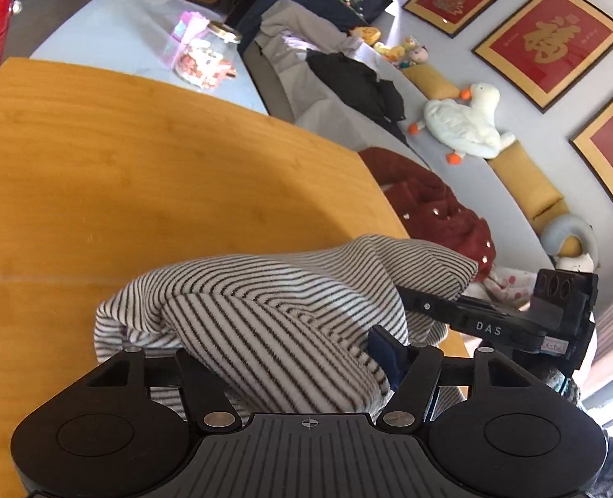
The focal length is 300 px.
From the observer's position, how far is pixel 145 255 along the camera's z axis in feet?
0.570

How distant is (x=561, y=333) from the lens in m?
0.179

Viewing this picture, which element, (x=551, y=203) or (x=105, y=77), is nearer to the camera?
(x=105, y=77)

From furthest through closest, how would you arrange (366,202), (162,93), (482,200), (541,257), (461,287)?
1. (482,200)
2. (541,257)
3. (366,202)
4. (162,93)
5. (461,287)

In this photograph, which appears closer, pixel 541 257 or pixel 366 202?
pixel 366 202

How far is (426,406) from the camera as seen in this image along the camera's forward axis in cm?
6.2

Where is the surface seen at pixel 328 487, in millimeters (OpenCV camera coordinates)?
(4, 42, 41)

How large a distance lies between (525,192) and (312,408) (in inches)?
63.64

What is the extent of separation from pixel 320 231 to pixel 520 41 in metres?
2.075

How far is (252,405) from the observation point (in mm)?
82

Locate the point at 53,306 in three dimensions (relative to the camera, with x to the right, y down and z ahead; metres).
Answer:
(-0.133, 0.028, 0.117)

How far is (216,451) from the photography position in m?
0.048

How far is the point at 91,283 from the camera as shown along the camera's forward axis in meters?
0.139

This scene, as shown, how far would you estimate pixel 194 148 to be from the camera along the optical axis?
0.863 feet

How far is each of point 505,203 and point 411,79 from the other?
3.369ft

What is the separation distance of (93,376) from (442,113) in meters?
1.720

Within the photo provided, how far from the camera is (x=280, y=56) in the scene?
1.506 m

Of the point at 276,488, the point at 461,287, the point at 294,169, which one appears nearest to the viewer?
the point at 276,488

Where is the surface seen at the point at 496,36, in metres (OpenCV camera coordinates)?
(1.246, -1.420, 1.344)

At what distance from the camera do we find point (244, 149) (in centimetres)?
31.7

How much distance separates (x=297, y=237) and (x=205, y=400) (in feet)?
0.738

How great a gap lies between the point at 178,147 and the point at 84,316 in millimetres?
177

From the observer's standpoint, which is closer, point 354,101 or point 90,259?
point 90,259
